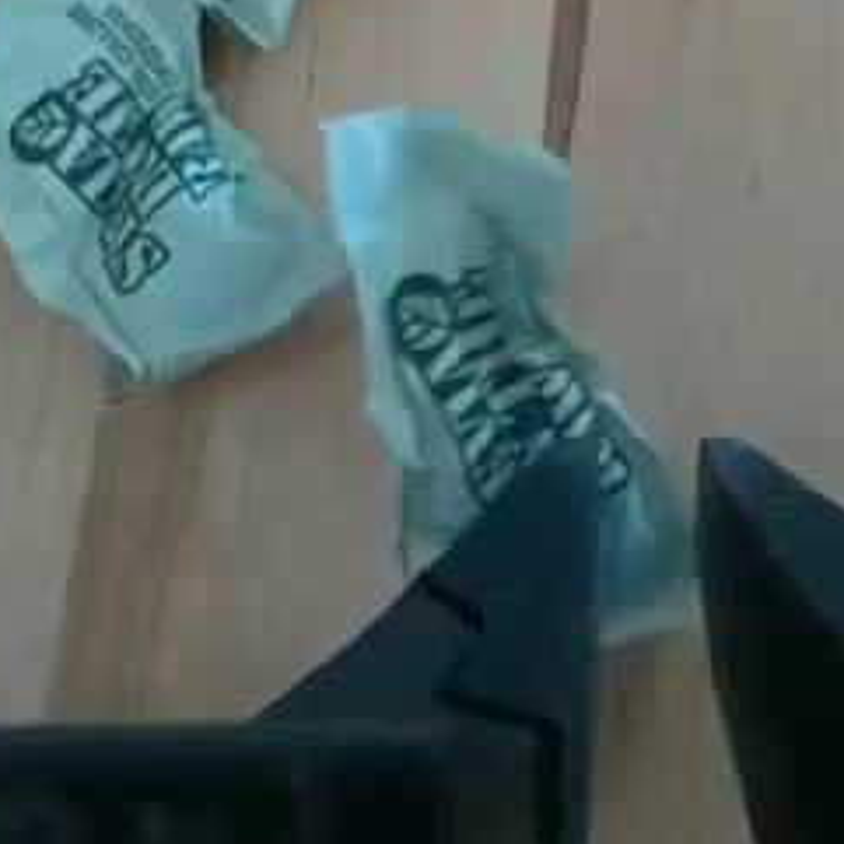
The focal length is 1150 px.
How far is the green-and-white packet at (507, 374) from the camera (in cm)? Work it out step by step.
Actual span ≈ 2.1 cm
Edges: (368, 406), (586, 356)
Span in pixels = √((586 - 368)² + (406 - 356)²) = 224 px
Distance = focal length · actual span / span in pixels = 1150 · 2.1 / 224 = 10.8 cm
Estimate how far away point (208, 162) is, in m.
0.115
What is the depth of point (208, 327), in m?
0.109
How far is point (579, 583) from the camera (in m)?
0.076
